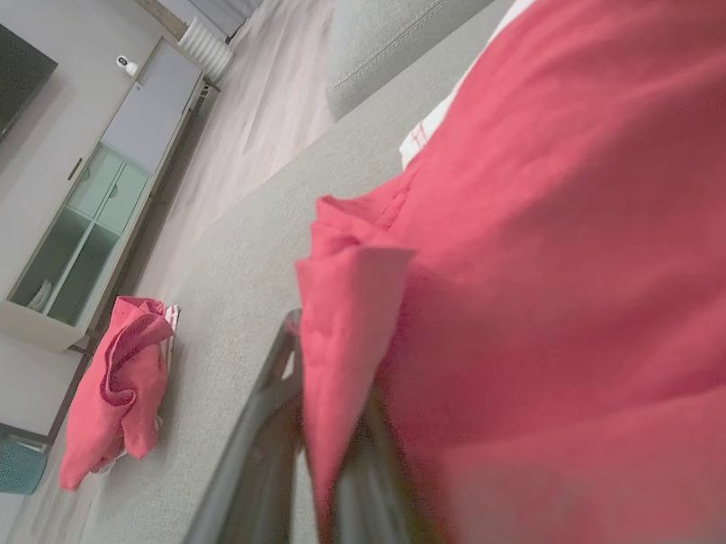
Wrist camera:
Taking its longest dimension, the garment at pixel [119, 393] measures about 167 mm.
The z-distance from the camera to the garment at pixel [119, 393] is 344 mm.
